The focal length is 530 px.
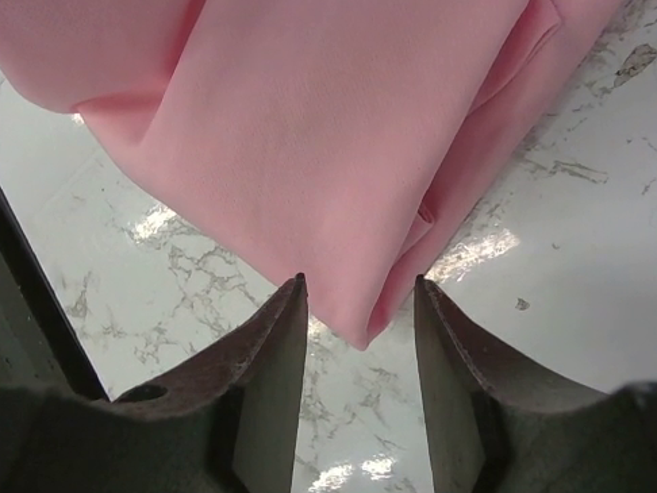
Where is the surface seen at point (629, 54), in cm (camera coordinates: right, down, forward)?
(9.7, -6.2, 16.1)

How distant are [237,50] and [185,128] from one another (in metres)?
0.038

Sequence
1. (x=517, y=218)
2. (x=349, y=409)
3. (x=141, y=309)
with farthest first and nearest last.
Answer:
(x=141, y=309), (x=349, y=409), (x=517, y=218)

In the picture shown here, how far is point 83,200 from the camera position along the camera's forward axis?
1.128 feet

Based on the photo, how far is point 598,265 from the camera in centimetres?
18.5

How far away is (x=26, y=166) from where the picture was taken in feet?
1.209

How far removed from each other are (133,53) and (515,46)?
14.2cm

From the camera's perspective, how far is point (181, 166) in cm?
21.3

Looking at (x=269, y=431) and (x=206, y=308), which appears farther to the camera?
(x=206, y=308)

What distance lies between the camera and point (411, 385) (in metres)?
0.245

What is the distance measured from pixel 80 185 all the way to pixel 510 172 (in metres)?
0.269

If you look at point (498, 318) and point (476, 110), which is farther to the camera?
point (498, 318)

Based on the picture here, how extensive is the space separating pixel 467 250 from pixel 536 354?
50 mm

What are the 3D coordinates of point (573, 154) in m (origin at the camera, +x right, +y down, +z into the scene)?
(0.086, -0.032, 0.179)

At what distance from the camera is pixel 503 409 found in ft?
0.204

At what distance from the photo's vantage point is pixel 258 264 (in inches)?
8.62

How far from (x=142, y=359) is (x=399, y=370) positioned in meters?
0.190

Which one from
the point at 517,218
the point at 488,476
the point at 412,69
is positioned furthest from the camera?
the point at 517,218

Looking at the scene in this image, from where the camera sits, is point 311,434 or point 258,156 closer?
point 258,156

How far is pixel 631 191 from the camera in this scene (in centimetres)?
17.2

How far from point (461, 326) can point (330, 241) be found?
3.89 inches

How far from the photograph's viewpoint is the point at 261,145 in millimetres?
198

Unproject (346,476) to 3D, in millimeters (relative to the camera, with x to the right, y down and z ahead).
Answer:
(10, 121, 284)
